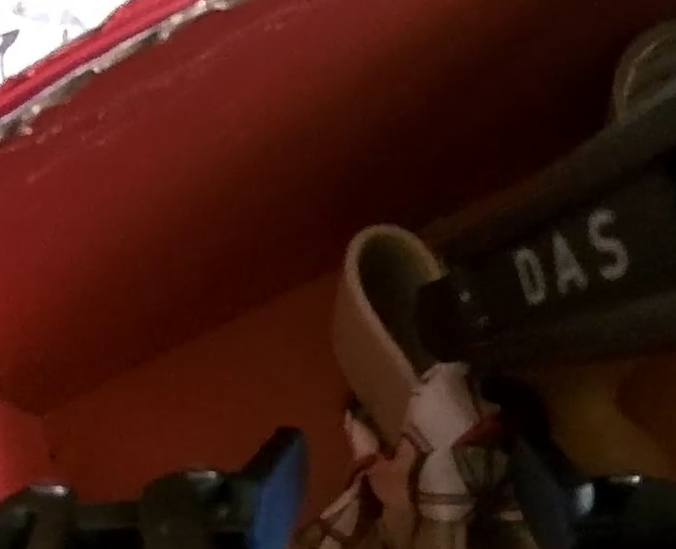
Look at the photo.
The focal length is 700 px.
Between the surface at [245, 261] and the surface at [193, 112], the nearer to the camera turns out to be the surface at [193, 112].
From the viewpoint of this photo, the surface at [362, 13] is 14 cm away.
From the lens, the surface at [105, 212] is about 16 cm away.
Looking through the camera, the surface at [67, 298] is about 18 cm away.
The surface at [602, 71] has a depth from the camera of 19 cm.
In camera coordinates, the surface at [587, 41] has a depth of 18 cm.
